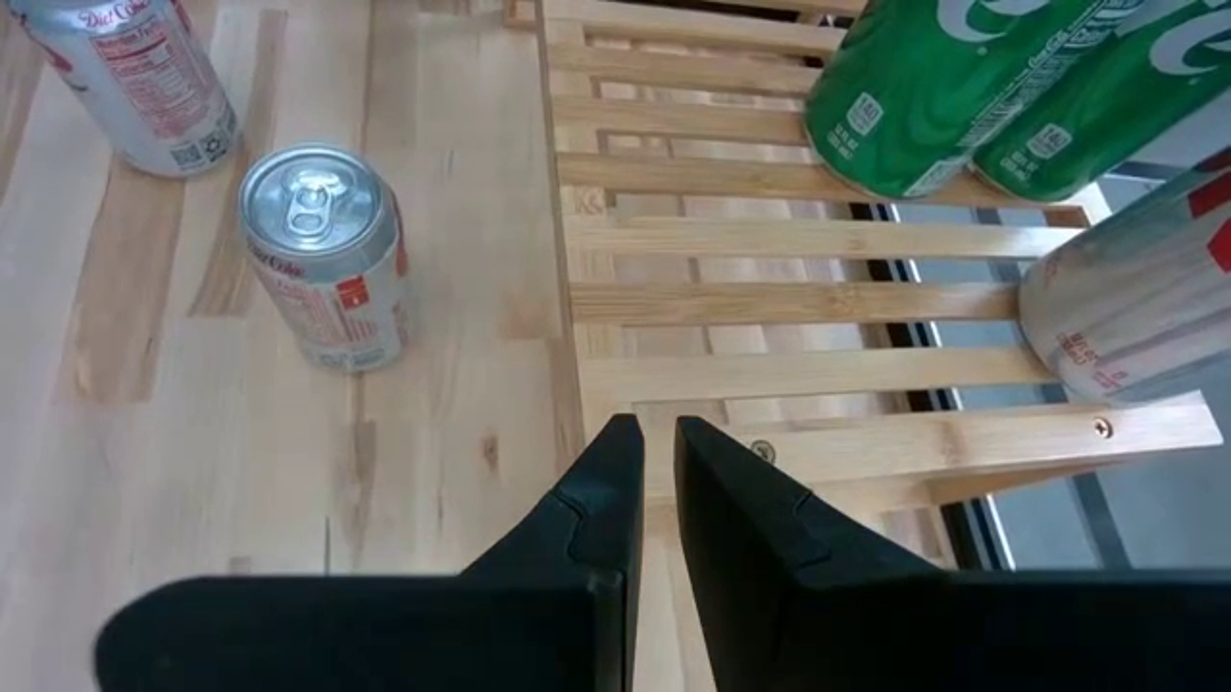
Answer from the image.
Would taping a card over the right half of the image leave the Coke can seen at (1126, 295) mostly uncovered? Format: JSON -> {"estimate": "no"}
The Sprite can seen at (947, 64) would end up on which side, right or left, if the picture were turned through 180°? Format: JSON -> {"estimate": "left"}
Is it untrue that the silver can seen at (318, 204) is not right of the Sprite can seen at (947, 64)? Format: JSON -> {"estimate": "no"}
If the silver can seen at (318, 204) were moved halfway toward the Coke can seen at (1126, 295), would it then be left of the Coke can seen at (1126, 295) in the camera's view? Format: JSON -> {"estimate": "yes"}
